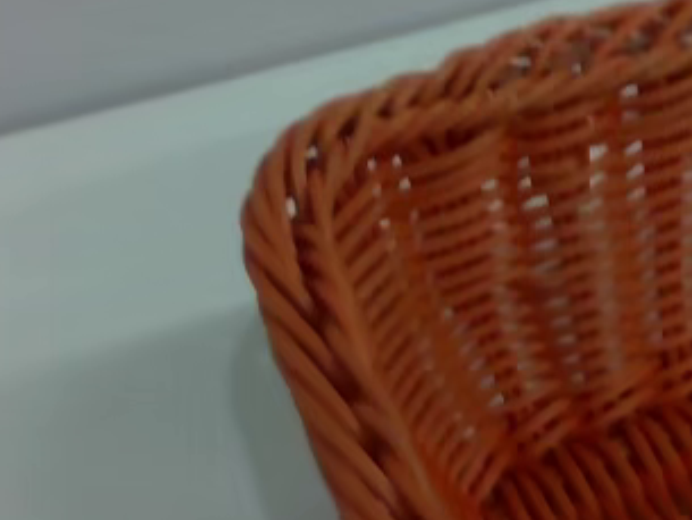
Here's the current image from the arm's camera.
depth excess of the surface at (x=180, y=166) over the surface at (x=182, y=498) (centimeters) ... 8
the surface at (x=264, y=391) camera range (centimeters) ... 37
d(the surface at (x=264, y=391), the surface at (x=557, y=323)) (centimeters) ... 8
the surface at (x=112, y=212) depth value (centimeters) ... 42
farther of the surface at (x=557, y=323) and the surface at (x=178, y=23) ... surface at (x=178, y=23)
